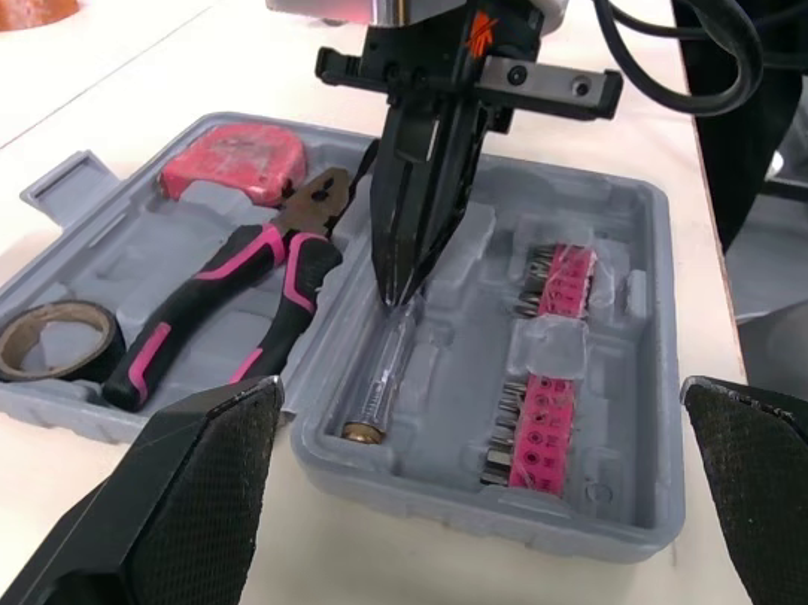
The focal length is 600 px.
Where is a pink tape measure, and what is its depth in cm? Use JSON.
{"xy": [237, 163], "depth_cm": 28.5}
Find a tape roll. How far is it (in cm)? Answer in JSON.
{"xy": [54, 336], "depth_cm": 21.7}
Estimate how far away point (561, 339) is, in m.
0.220
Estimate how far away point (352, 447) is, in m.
0.182
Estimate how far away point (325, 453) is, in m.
0.180
